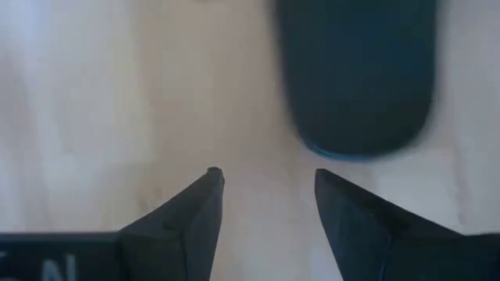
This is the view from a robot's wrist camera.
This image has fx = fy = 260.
- left/right shift for the dark slide at column 358, row 43: 5.5 centimetres to the right
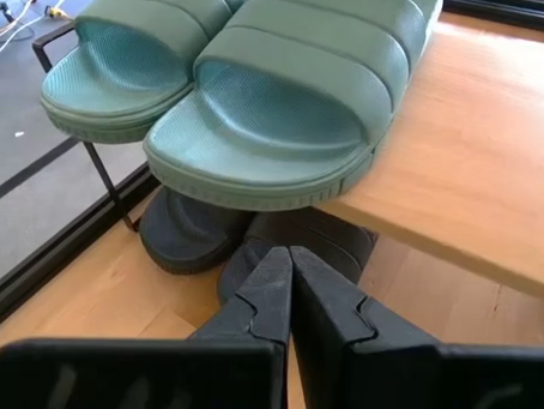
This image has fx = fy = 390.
- left/right shift for the frame leg at column 132, row 227: 12.5 centimetres to the left
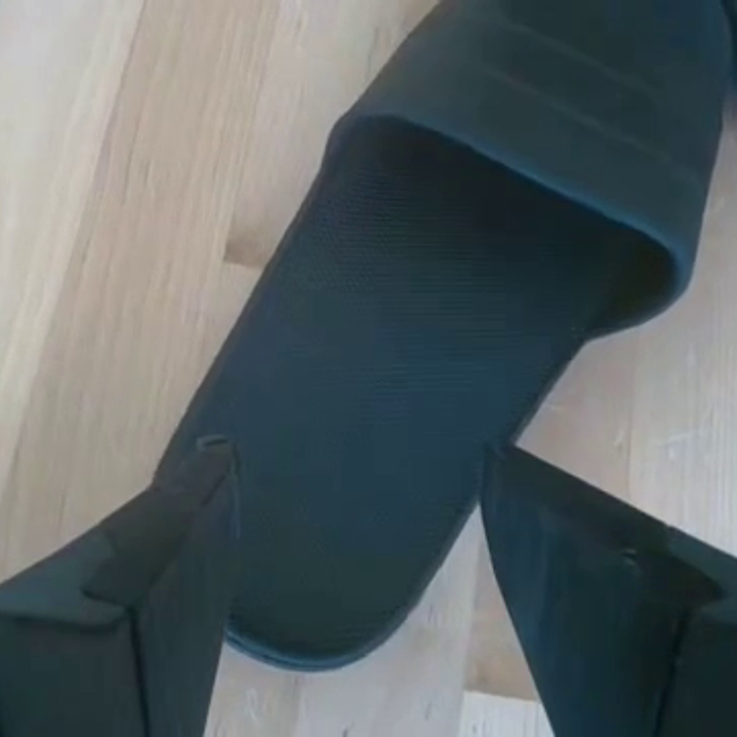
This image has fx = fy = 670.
- left/right shift for the black slide at column 494, row 234: 4.7 centimetres to the right
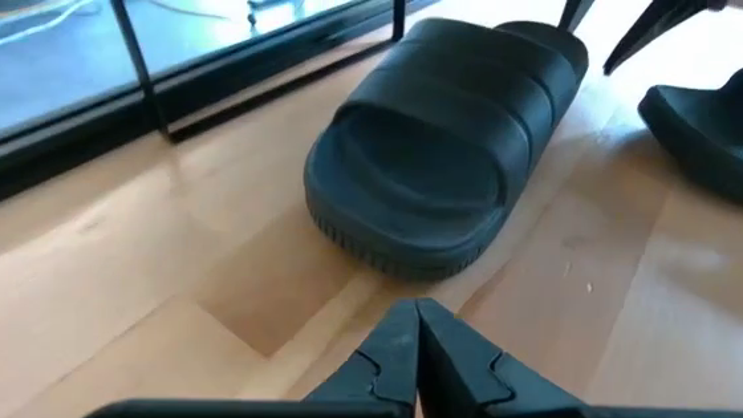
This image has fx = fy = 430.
- left/right shift for the black slide at column 429, row 146: 1.3 centimetres to the right
